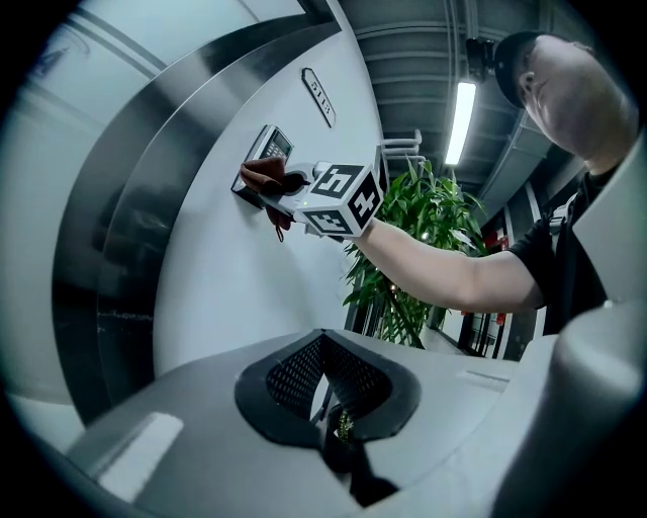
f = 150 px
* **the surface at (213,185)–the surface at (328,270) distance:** 495 millimeters
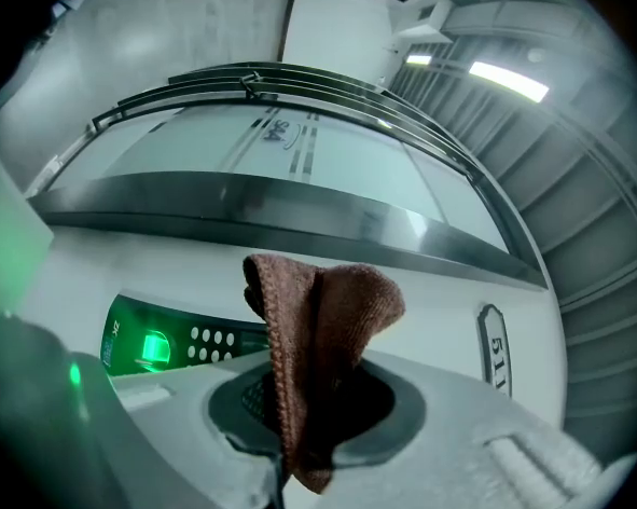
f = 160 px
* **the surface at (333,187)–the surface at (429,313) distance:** 307 millimeters
